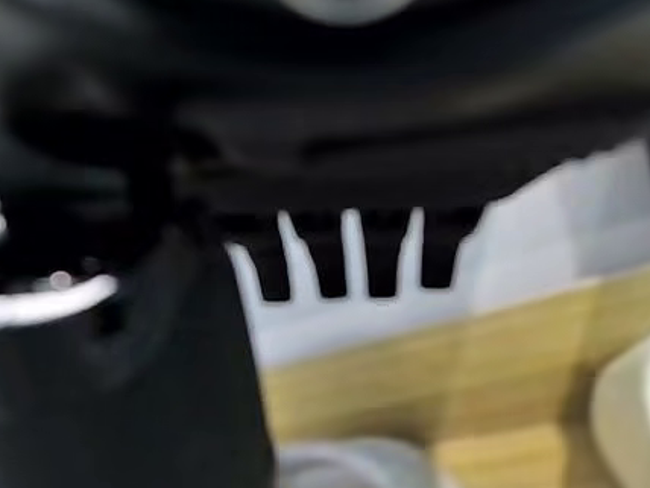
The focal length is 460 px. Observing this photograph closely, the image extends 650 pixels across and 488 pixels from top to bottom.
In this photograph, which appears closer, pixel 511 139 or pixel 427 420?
pixel 511 139

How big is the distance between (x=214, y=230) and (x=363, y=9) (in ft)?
0.145

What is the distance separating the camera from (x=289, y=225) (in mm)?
125

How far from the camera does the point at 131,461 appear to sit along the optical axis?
0.203 feet

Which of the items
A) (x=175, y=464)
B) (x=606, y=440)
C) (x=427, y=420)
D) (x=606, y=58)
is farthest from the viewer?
(x=427, y=420)

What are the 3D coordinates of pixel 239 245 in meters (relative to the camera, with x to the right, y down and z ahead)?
(-0.022, 0.001, 0.123)

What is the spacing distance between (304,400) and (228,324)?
22.1cm

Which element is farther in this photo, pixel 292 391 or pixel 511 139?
pixel 292 391

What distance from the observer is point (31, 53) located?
4.9 centimetres

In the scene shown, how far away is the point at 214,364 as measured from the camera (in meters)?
0.073

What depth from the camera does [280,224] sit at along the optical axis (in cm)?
11.6

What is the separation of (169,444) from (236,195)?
0.040 m

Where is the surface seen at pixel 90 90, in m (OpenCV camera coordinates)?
(-0.024, -0.015, 0.052)

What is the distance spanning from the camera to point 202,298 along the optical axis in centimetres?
7.1

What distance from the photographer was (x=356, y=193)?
0.077 metres

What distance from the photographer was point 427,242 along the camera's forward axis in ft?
0.406

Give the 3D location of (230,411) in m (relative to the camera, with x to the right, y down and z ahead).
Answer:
(-0.016, 0.028, 0.076)

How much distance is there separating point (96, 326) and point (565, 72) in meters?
0.058

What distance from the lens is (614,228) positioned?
10.76 inches

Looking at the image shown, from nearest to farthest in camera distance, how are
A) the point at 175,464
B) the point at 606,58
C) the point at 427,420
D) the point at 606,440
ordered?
1. the point at 606,58
2. the point at 175,464
3. the point at 606,440
4. the point at 427,420

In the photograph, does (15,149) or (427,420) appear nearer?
(15,149)

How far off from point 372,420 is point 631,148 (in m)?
0.230
